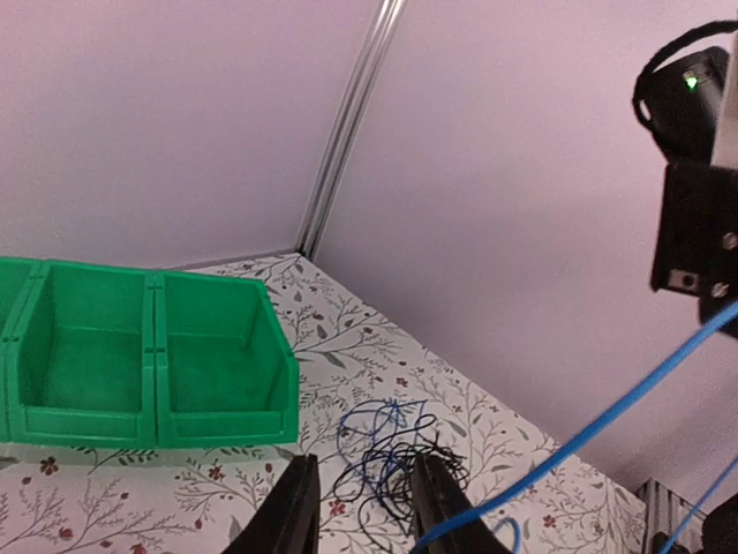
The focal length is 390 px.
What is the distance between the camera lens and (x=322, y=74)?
0.570 metres

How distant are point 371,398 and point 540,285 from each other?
11.12 inches

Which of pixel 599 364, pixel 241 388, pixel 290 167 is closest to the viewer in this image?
pixel 241 388

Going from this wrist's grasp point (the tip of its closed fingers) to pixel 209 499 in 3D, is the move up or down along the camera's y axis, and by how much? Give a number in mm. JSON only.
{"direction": "down", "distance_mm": 128}

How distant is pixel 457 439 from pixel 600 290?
274 mm

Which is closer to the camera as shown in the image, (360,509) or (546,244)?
(360,509)

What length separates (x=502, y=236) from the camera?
1.778 feet

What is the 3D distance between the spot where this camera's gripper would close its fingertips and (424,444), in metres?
0.335

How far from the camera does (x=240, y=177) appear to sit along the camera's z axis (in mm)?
564

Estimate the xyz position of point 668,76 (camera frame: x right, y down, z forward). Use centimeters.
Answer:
(17.7, -11.4, 16.3)

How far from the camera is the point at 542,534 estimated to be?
316mm

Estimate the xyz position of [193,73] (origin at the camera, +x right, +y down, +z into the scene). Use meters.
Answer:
(-0.213, -0.245, 0.413)

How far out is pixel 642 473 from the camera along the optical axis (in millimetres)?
442

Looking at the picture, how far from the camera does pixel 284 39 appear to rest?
0.483 metres

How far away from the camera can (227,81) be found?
0.457 metres

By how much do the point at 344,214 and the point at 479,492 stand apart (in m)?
0.510

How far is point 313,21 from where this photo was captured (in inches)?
19.58

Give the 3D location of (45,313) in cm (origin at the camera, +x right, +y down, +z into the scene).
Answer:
(-29.9, 3.9, 28.3)

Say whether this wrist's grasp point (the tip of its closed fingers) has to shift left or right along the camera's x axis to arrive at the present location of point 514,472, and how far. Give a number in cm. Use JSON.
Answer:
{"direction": "right", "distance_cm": 17.2}

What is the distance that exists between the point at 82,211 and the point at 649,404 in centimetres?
79.1

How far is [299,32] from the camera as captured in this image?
49.4cm

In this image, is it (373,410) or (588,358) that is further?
(588,358)

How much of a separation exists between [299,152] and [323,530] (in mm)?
626

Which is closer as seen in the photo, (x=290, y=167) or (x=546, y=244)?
(x=546, y=244)

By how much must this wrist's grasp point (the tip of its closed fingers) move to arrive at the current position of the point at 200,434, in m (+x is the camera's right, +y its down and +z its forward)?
(-0.131, 0.076, 0.180)

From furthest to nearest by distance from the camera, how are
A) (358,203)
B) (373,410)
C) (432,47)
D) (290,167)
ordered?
(358,203), (290,167), (432,47), (373,410)

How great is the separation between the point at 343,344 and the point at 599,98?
18.79 inches
